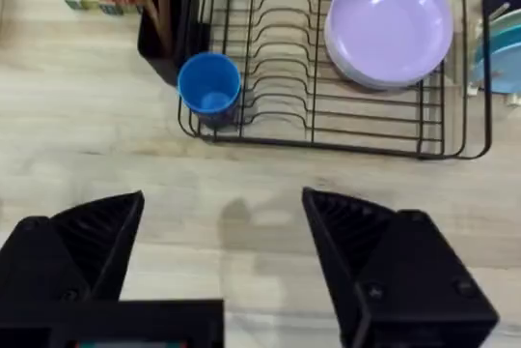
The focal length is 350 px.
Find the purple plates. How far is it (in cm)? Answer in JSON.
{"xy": [388, 39], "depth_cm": 52.9}
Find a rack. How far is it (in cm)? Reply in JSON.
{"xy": [341, 92], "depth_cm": 56.0}
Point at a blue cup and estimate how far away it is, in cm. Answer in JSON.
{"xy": [210, 87], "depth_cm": 50.9}
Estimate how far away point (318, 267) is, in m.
0.520
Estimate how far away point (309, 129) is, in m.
0.554
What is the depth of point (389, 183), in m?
0.534
